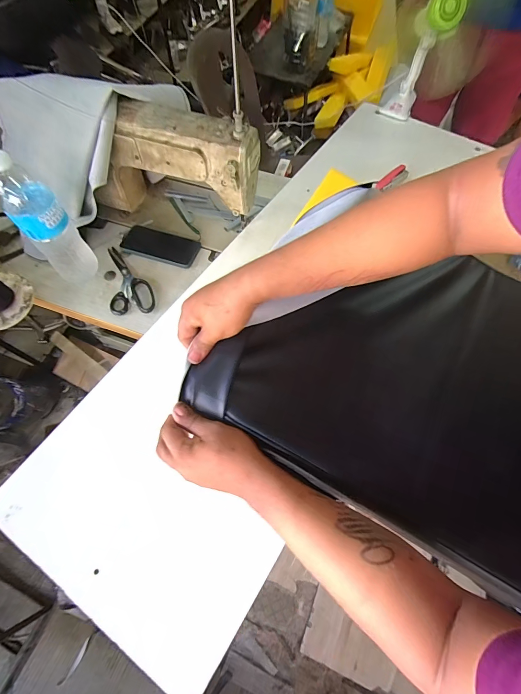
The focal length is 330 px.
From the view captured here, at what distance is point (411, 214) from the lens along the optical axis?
340mm

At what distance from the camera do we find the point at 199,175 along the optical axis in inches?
23.93

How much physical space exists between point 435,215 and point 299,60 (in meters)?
1.845

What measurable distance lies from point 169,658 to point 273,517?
255mm

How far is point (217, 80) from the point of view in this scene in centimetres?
93.9

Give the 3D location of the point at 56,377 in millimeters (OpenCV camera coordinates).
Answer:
(-841, 127, 1344)

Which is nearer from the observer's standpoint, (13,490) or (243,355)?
(243,355)

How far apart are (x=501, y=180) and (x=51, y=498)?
0.687 metres

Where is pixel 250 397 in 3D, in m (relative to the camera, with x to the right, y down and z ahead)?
(-0.013, 0.065, 0.421)

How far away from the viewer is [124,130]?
58.7cm

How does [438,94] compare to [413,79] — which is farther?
[438,94]

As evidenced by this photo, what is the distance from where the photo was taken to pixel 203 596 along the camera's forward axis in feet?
1.530

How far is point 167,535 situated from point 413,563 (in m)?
0.357

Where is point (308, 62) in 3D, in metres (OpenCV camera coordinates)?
(0.249, -1.487, 1.707)

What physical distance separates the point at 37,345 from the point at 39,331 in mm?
55

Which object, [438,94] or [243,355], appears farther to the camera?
[438,94]

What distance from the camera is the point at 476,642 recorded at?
11.32 inches

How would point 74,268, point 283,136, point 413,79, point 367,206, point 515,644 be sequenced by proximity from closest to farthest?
point 515,644 → point 367,206 → point 74,268 → point 413,79 → point 283,136

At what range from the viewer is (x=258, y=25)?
1.999m

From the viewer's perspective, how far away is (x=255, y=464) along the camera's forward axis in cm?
36.9

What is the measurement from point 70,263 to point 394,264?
583mm

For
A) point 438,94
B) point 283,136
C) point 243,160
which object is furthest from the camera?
point 283,136

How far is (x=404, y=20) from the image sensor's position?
1100 millimetres
